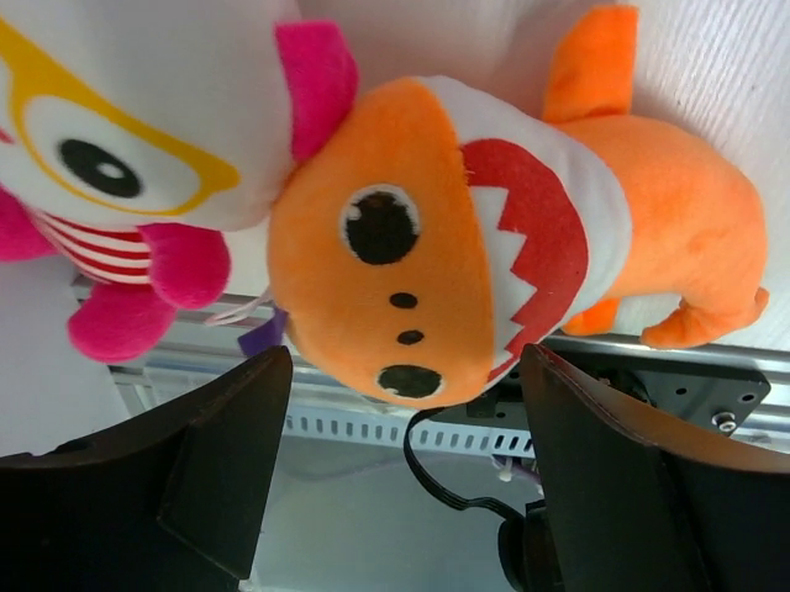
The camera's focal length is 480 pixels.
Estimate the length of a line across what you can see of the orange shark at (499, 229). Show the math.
Actual size ≈ 15.6 cm
Edges: (284, 308), (714, 152)
Apparent size = √((714 - 284)² + (308 - 152)²) = 457 px
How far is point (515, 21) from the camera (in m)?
0.172
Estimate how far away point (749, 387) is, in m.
0.284
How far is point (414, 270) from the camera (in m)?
0.135
